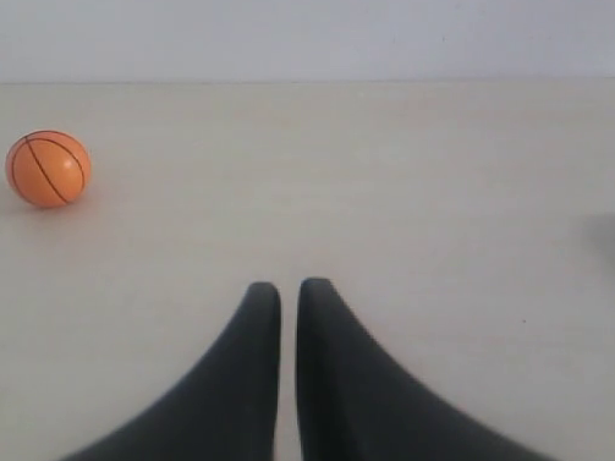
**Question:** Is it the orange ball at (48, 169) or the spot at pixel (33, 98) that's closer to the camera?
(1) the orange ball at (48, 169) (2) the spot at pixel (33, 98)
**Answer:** 1

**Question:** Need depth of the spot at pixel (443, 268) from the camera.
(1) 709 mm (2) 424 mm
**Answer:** 2

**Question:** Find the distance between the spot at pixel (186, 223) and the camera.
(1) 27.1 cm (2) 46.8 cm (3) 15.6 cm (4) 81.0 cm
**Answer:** 2

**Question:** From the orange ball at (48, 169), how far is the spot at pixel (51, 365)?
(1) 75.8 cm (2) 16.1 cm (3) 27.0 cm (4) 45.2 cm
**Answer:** 2

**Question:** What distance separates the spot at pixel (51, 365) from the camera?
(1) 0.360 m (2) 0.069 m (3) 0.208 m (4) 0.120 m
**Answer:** 1

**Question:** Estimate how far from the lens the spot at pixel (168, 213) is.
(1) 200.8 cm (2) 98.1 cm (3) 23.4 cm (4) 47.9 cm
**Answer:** 4

